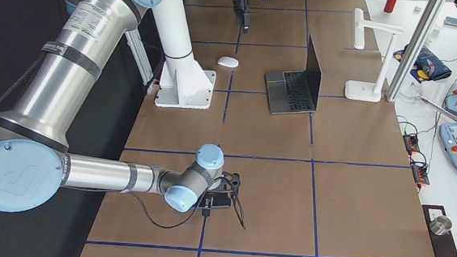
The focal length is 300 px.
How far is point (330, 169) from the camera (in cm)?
121.9
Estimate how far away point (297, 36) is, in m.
1.771
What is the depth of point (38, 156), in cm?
46.4
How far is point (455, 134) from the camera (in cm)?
141.9
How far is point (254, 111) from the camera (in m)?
1.403
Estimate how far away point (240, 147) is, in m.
1.276
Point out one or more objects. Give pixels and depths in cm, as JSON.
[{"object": "white computer mouse", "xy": [223, 61], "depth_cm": 158.6}, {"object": "white desk lamp", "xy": [355, 90], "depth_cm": 145.2}, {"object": "orange black adapter box", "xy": [412, 143], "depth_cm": 137.9}, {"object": "metal cup", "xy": [439, 225], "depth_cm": 108.2}, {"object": "navy space pattern pouch", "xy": [428, 66], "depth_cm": 172.3}, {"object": "black box under cup", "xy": [446, 252], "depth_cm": 105.7}]
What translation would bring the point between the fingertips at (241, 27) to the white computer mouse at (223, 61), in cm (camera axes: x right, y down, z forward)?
-10.8, 9.0, 18.6
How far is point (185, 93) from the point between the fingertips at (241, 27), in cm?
40.6
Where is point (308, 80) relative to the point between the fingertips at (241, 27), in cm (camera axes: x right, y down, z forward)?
33.1, 21.4, 11.3
